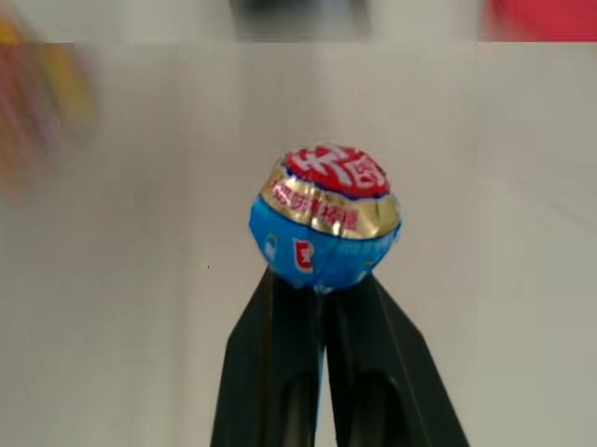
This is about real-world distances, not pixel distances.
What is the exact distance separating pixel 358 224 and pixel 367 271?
0.010 meters

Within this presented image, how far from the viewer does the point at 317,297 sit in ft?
0.238

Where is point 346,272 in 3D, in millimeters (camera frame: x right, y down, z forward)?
(10, 9, 68)

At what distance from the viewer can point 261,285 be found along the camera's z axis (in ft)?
0.251

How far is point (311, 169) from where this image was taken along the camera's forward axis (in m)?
0.072

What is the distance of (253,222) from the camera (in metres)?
0.075

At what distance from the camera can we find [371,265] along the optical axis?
7.0cm

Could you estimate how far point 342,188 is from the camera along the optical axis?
69mm

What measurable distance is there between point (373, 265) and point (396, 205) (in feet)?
0.043

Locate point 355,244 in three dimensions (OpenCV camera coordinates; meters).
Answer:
(0.011, 0.004, 0.066)

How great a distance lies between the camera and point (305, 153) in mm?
77

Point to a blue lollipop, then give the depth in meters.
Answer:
[324, 220], 0.066 meters

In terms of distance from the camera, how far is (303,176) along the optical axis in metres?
0.070
